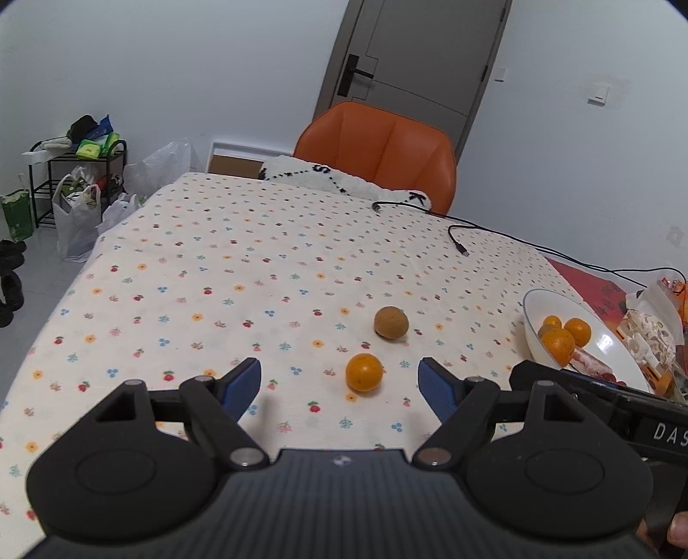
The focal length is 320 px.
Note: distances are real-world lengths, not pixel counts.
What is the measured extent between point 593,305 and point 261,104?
1619mm

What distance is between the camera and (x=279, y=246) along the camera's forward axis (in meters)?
0.325

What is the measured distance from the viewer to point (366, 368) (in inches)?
7.69

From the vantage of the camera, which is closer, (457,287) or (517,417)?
(517,417)

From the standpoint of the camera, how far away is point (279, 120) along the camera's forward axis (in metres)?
1.478

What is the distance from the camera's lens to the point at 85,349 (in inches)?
6.09

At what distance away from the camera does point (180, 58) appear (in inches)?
45.71

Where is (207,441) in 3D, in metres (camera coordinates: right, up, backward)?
(-0.033, -0.038, -0.067)

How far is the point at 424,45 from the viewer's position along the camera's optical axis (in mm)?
1308

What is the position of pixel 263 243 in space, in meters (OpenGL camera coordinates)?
(-0.081, 0.045, -0.322)

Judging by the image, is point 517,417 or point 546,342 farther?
point 546,342

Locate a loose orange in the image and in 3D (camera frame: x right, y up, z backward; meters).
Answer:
[363, 372], at (0.014, -0.053, -0.194)

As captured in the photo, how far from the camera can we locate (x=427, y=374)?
0.136 m

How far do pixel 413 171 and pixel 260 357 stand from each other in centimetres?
83.1

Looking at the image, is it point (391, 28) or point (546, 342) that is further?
point (391, 28)

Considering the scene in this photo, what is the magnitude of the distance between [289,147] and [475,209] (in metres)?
1.038

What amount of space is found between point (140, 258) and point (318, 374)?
0.600 ft

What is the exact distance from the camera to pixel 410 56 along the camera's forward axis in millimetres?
1345
